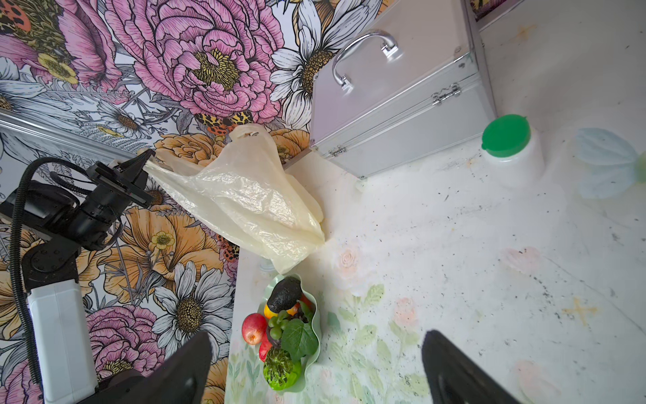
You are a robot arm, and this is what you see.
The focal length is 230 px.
Considering only the dark avocado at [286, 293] and the green cap at [508, 132], is the green cap at [508, 132] in the background or the foreground? -> the foreground
Suppose someone at the camera is told the dark avocado is rightward of the green cap at [508, 132]. Were they told the truth? -> no
With a dark bar growing down from the image's top, would the green cap at [508, 132] stay uncovered longer than the dark avocado? -> no
If a visual-servo error is the green cap at [508, 132]'s pixel position minus the dark avocado's, does the x part of that error point right or left? -> right
A rope from the camera is just long enough to reach the green cap at [508, 132]. Would it reach the dark avocado too? -> no
